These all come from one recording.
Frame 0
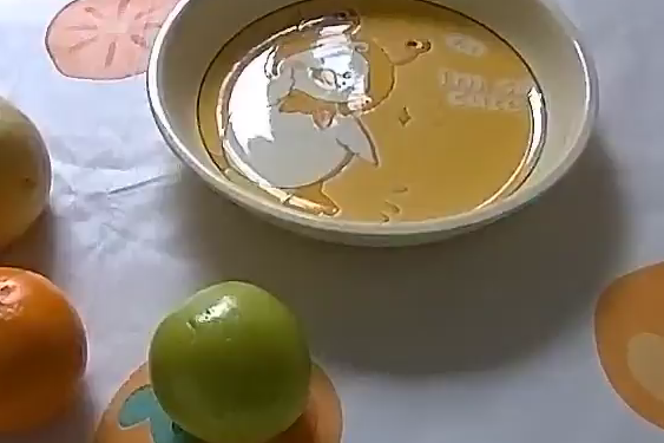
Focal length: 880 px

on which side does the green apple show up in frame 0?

left

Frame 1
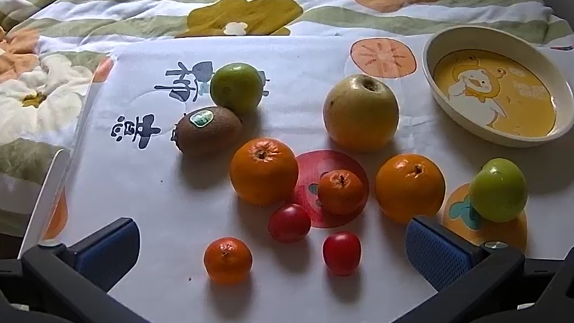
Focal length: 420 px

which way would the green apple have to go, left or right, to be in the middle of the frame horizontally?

left

